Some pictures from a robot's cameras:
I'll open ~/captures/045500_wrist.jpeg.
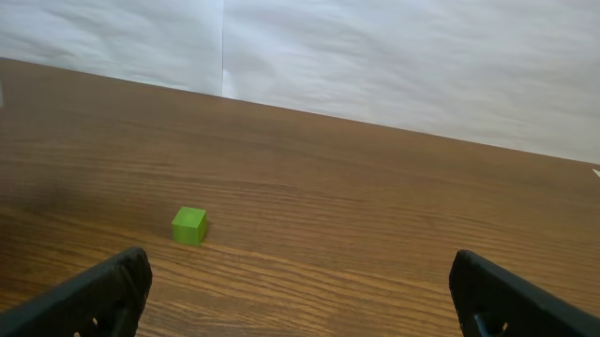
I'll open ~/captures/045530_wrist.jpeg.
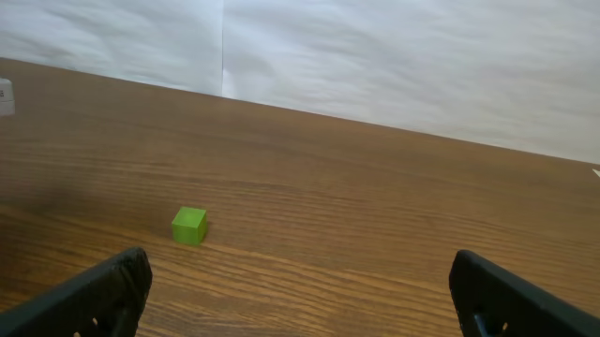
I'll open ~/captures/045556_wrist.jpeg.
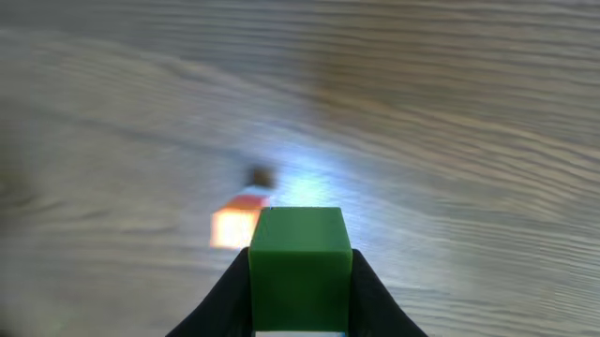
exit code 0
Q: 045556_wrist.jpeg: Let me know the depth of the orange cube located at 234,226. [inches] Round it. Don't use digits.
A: Nine inches
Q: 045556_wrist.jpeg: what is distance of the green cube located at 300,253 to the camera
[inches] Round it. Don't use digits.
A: Three inches
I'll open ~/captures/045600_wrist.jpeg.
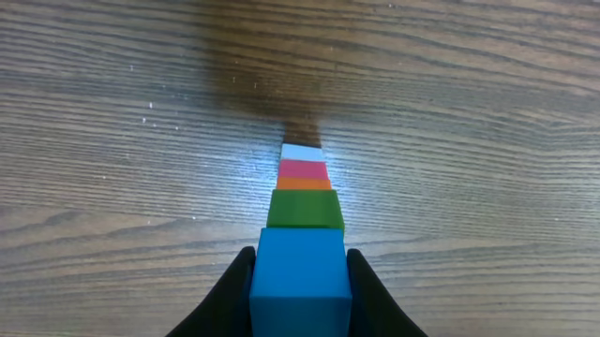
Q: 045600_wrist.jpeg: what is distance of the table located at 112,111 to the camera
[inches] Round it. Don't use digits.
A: Seven inches
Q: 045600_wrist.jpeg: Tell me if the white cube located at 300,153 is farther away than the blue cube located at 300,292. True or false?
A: True
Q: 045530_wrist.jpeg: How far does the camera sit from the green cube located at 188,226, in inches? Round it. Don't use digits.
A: Twelve inches
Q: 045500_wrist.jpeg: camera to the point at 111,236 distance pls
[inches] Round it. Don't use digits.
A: Twelve inches
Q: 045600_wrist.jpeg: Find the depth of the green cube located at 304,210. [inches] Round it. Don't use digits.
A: Four inches
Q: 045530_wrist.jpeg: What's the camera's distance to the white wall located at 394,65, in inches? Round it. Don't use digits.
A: Twenty-two inches
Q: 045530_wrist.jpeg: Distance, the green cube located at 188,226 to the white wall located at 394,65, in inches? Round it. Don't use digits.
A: Eighteen inches
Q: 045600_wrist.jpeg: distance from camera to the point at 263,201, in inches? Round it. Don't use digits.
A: Eight inches
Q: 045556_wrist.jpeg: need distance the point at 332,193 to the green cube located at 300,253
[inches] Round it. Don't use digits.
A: Eight inches
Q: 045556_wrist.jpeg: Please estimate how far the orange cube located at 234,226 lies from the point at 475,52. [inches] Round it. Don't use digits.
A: Ten inches
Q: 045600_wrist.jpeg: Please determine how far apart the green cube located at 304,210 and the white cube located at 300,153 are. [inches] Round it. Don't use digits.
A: Three inches
